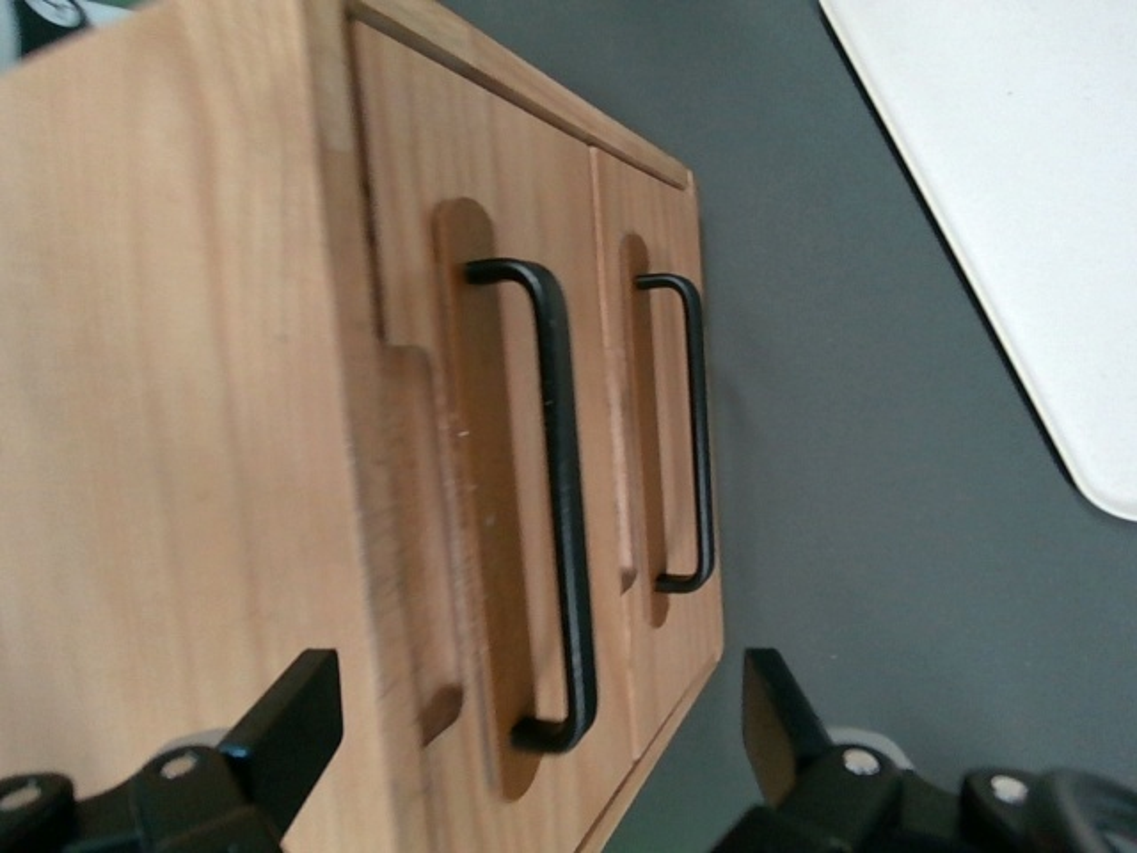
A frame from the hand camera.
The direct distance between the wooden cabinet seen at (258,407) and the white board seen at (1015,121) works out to 42 centimetres.
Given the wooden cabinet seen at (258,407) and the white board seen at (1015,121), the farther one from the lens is the white board.
